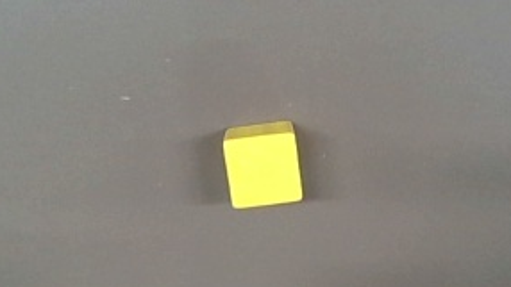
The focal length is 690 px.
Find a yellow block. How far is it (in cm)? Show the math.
Pixel: (261, 155)
Opposite edges: (227, 169), (297, 160)
Size in the image = √((297 − 227)² + (169 − 160)²) = 71 px
Real size ≈ 4.7 cm
Distance from the camera = focal length × real size / size in the image = 690 × 4.7 / 71 = 45.7 cm
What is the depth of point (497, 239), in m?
0.54
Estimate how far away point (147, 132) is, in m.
0.52
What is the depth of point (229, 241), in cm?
54.3
